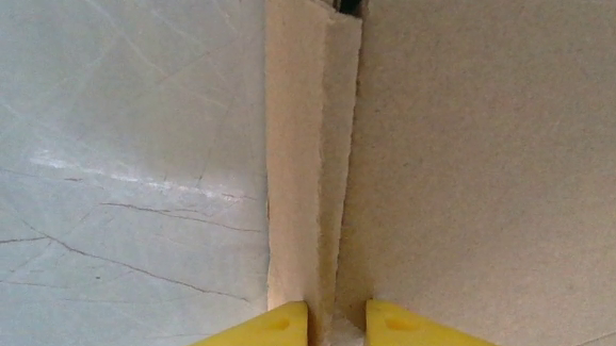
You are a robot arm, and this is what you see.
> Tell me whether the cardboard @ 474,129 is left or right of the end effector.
right
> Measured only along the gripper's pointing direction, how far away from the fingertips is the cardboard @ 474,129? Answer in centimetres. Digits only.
0.6
